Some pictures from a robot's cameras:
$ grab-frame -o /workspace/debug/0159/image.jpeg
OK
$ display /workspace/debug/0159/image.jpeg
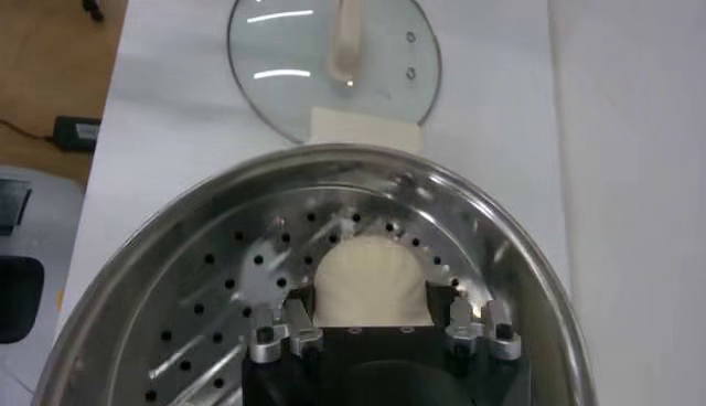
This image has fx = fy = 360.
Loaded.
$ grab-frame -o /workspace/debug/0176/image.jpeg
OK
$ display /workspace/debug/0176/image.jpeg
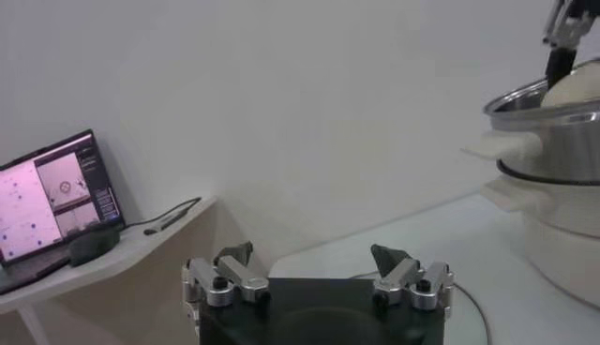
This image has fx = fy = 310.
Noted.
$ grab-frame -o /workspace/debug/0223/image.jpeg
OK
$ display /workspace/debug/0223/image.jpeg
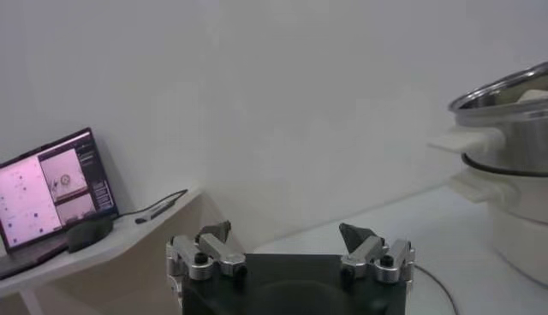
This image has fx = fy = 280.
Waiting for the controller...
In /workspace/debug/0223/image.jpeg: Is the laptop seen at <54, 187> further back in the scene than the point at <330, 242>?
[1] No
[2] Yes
2
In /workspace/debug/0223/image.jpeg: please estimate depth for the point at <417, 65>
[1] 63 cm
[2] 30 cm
1
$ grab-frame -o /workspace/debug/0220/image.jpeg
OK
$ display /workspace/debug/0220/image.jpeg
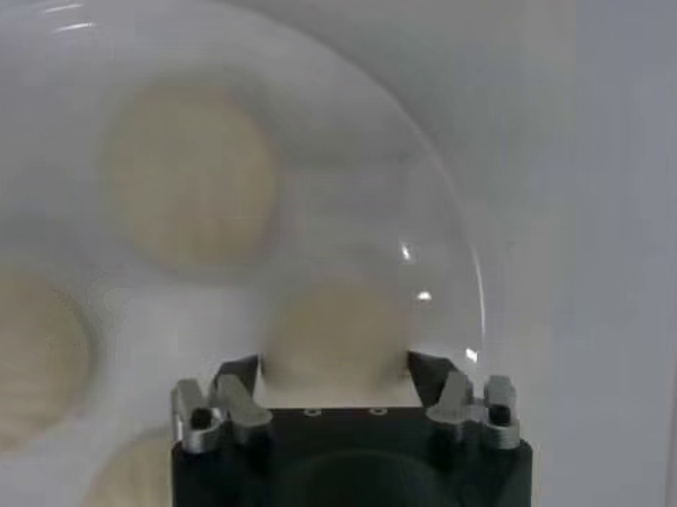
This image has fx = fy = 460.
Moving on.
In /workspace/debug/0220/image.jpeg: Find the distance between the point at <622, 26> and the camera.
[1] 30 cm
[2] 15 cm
1
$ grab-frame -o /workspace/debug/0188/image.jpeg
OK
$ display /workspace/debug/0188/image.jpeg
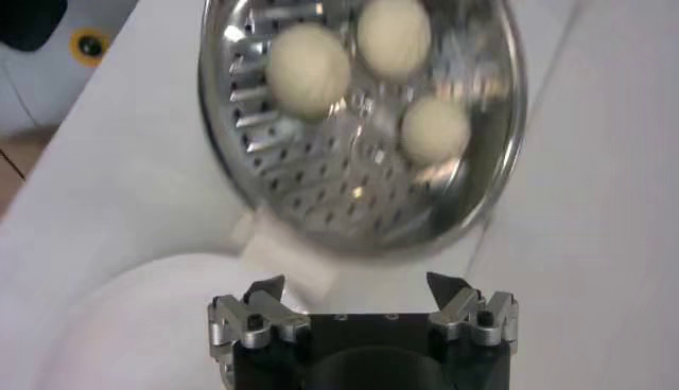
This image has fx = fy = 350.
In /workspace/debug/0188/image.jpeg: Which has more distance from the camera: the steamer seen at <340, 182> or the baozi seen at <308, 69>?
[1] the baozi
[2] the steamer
2
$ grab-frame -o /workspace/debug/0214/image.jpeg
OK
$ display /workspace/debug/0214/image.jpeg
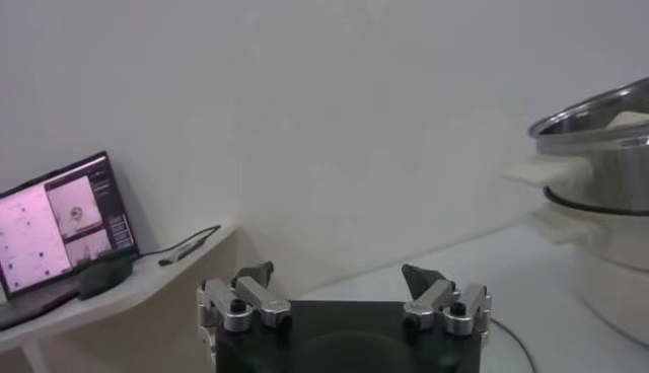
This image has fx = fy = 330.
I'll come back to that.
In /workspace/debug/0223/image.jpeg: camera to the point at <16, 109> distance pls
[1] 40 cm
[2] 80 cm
2
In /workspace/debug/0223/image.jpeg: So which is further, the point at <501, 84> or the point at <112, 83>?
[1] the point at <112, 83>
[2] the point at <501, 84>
1
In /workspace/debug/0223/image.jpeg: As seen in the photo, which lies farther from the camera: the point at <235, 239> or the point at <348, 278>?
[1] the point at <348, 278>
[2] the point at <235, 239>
2
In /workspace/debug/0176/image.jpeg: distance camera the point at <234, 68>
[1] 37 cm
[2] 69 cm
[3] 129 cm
2
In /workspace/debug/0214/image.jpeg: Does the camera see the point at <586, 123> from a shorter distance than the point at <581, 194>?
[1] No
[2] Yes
1
